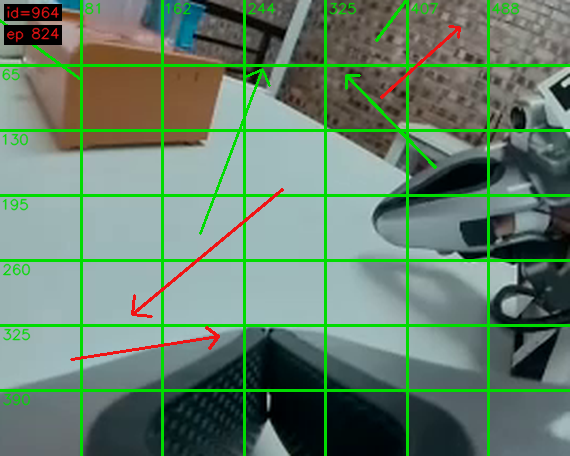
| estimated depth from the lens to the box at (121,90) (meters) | 0.211 |
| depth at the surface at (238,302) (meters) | 0.164 |
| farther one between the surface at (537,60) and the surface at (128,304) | surface at (537,60) |
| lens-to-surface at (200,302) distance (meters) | 0.154 |
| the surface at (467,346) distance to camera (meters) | 0.197 |
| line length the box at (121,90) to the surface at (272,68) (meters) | 2.514 |
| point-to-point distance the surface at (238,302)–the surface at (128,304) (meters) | 0.054 |
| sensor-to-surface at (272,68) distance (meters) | 2.418 |
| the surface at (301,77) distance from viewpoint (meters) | 2.305 |
